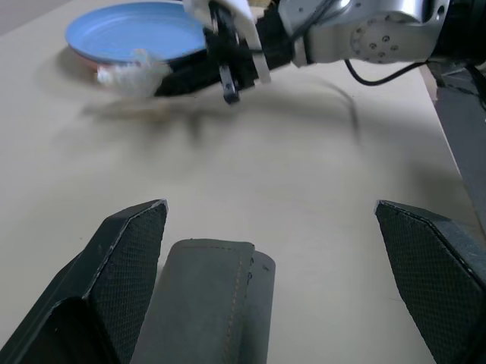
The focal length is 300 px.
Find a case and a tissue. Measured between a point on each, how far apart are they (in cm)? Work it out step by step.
Case: pixel (209, 303), depth ~ 15.0 cm
Tissue: pixel (130, 73), depth ~ 28.1 cm
Difference in the image plane ~ 18.7 cm
Depth difference = 28.1 - 15.0 = 13.1 cm
Total distance = sqrt(difference in the image plane**2 + depth difference**2) = sqrt(18.7**2 + 13.1**2) = 22.8 cm
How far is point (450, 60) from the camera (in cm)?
25.6
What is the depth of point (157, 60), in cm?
28.4
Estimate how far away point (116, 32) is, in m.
0.425
